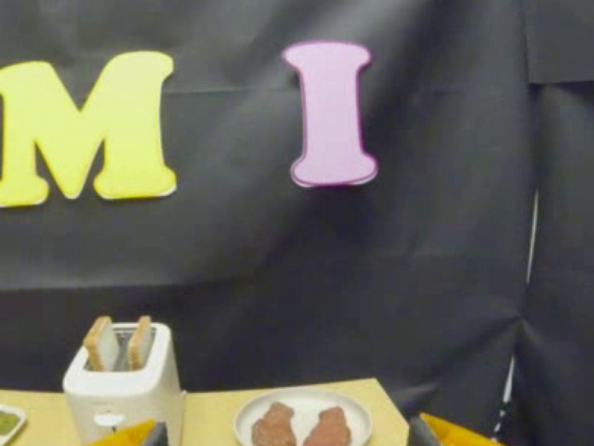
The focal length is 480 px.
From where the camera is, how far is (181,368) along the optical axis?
86.9cm

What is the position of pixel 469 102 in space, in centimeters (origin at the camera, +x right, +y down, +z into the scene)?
(36.9, -29.4, 93.2)

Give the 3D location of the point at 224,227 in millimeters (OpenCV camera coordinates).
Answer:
(-133, 9, 862)

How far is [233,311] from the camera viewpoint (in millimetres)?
886

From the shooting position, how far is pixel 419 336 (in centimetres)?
99.4

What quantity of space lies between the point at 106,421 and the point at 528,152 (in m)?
0.98

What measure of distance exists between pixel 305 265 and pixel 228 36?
0.52 metres

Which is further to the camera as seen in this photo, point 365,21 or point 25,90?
point 365,21

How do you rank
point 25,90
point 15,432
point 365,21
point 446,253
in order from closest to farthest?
point 15,432
point 25,90
point 365,21
point 446,253

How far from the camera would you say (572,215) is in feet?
2.84

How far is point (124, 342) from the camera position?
64.9cm

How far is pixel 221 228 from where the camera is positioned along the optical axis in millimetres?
860

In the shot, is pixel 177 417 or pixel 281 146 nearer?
pixel 177 417

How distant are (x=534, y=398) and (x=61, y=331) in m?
1.04

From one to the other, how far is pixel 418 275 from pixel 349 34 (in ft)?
1.89

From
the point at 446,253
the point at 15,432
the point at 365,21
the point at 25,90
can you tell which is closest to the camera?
the point at 15,432

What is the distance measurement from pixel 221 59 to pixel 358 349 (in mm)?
717

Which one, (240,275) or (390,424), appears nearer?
(390,424)

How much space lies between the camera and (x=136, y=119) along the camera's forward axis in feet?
2.66

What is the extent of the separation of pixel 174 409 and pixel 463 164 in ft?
2.52

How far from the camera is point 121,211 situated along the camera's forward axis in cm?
81.9

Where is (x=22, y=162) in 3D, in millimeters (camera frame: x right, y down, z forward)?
(-502, -132, 759)

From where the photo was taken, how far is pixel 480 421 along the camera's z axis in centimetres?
105.2
